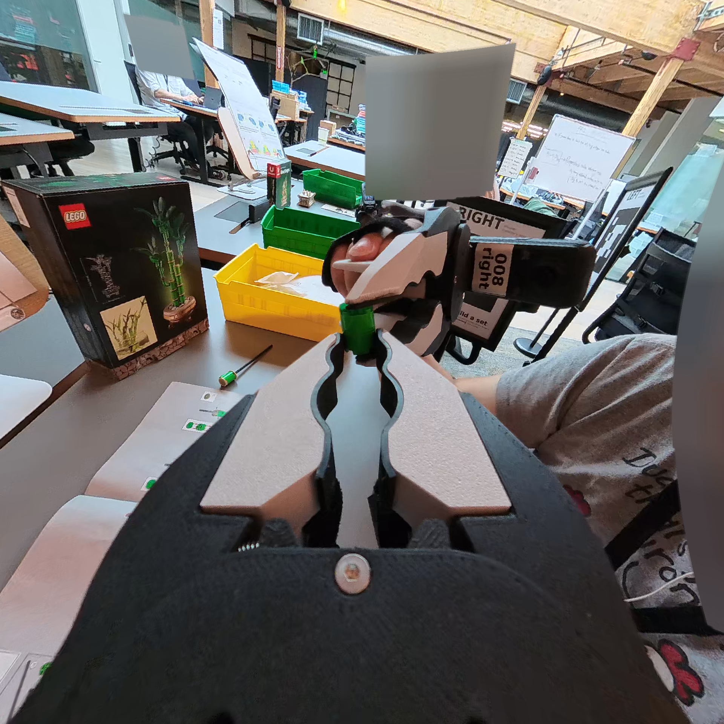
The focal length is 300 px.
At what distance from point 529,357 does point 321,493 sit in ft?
8.258

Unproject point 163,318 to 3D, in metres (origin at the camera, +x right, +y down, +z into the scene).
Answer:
(-0.327, -0.071, 0.501)

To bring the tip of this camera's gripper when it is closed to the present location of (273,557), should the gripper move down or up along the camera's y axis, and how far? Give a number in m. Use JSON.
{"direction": "down", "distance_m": 0.048}

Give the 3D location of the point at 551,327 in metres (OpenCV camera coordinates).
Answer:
(1.679, -0.309, 2.691)

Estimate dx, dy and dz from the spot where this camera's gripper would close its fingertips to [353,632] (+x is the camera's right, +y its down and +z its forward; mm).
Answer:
(-1, 53, -109)

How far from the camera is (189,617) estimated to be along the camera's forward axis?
45mm

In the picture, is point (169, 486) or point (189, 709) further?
point (169, 486)

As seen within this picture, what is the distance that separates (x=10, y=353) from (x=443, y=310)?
0.649 meters

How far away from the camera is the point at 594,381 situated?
0.357 metres

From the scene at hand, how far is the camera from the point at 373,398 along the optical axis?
56.3 centimetres

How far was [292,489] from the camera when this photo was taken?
0.068 metres

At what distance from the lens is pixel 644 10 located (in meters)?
4.144

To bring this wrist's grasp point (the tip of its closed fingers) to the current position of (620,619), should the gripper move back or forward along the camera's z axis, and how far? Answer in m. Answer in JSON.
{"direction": "back", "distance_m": 0.105}

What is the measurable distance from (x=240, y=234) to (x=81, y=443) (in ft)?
2.579

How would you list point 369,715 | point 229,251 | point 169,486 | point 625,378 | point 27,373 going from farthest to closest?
point 229,251
point 27,373
point 625,378
point 169,486
point 369,715

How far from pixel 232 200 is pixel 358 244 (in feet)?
4.310

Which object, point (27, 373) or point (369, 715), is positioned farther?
point (27, 373)

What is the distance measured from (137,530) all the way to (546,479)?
0.087 metres

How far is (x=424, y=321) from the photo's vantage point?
19.2cm

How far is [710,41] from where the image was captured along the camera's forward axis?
4.410 meters

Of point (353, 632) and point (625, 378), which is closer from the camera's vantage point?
point (353, 632)

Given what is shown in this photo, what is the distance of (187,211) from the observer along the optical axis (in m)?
0.469

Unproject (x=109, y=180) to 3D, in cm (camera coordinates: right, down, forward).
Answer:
(-31.8, -22.9, 38.4)

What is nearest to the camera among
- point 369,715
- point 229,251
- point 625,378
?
point 369,715

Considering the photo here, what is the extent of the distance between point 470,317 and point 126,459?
69.8 centimetres

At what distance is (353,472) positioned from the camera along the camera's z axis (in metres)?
0.439

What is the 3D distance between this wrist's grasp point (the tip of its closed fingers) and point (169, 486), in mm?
104
